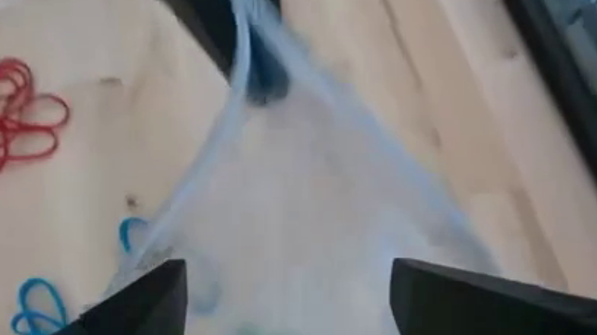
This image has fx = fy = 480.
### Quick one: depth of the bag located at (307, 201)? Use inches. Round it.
12 in

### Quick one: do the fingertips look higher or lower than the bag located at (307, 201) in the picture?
lower

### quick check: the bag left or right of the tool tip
right

